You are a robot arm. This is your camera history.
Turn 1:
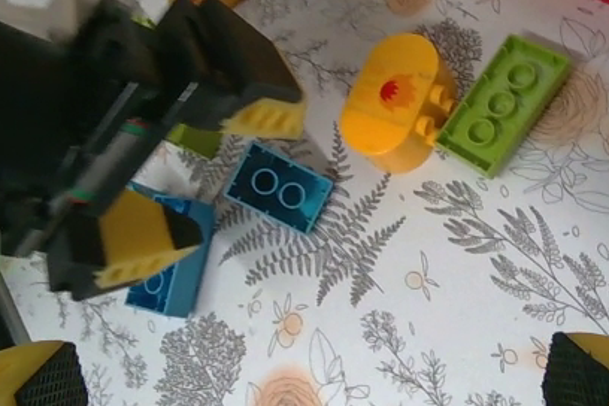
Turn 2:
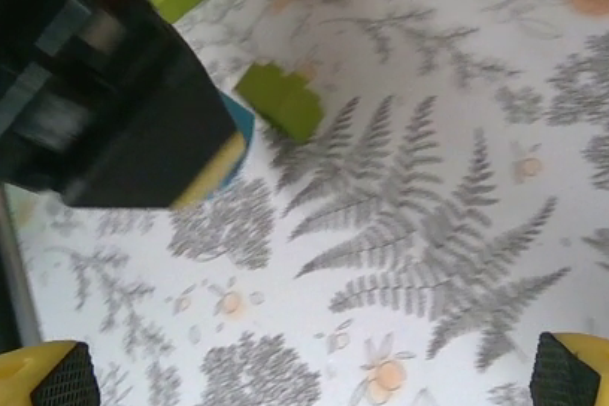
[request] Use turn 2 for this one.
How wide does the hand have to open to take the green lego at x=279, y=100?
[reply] 1.0 in.
